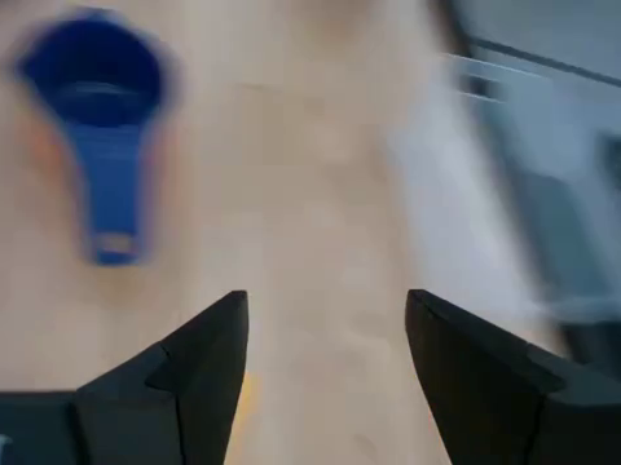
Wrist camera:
Guess how far pixel (x=190, y=70) is from the lens. (in millimeters) Digits only. 300
Tell me the distance from the camera to pixel (x=294, y=49). (in millimeters) Digits only. 355
Depth to pixel (x=595, y=362), please. (in millimeters) Digits only. 328
I need to know which of pixel (x=547, y=248) and pixel (x=485, y=349) is farther from the camera. pixel (x=547, y=248)
If I drew a straight line from pixel (x=595, y=362) to pixel (x=572, y=180), how long would it be? (in millimeters) Digits only. 145
